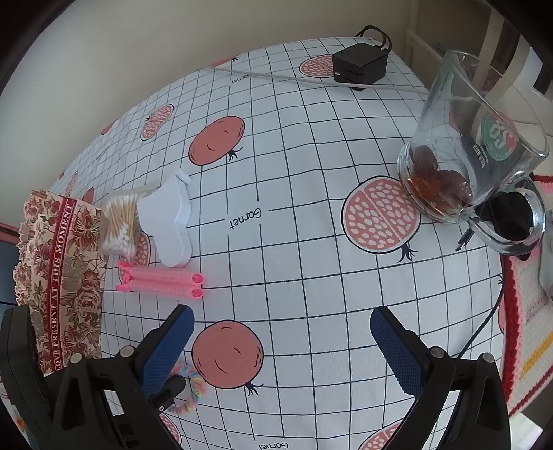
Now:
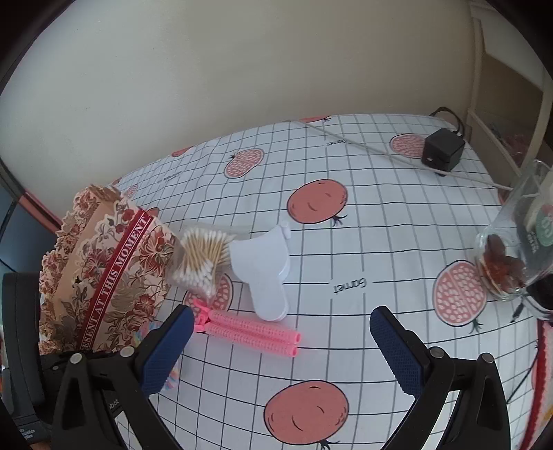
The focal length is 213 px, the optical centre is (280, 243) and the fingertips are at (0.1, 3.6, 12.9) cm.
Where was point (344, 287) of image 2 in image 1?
[239, 221]
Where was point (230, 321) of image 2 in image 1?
[143, 274]
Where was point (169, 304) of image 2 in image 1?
[110, 272]
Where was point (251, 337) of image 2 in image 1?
[162, 286]
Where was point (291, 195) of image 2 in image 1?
[193, 141]
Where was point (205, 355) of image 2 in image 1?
[140, 311]
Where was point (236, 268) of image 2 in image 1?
[142, 224]
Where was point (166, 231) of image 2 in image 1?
[91, 208]
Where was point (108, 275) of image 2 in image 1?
[53, 263]
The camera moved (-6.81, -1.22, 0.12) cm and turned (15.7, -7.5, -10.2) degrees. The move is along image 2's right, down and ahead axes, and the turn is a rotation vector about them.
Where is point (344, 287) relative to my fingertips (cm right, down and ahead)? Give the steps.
Same point in image 1: (239, 221)
Lens distortion: small
Corrected for the turn = (239, 221) rotated by (-15.7, 7.5, 10.2) degrees = (267, 275)
Shift in x = 267 − 344 = -77 px
Pixels from centre = 267 − 280 = -13 px
Depth = (focal length × move right − pixels from centre × move ahead) / shift = (213 × (-6.81) − (-13) × 0.12) / (-77) = (-1450.53 − (-1.56)) / (-77) = -1448.97 / (-77) = 18.8 cm
Right of the camera ≈ 5.9 cm
Down from the camera ≈ 4.1 cm
From the fingertips = (right, down, depth) − fingertips = (5.9, 4.1, 18.8) − (0.1, 3.6, 12.9) = (5.8, 0.5, 5.9) cm
Between the fingers? no
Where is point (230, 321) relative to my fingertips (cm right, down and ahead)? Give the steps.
Same point in image 1: (143, 274)
Lens distortion: too large to triangulate
Estimated depth ≈ 16.8 cm
Right of the camera ≈ -4.2 cm
Down from the camera ≈ 6.6 cm
From the fingertips = (right, down, depth) − fingertips = (-4.2, 6.6, 16.8) − (0.1, 3.6, 12.9) = (-4.3, 3.0, 3.9) cm
Between the fingers? no
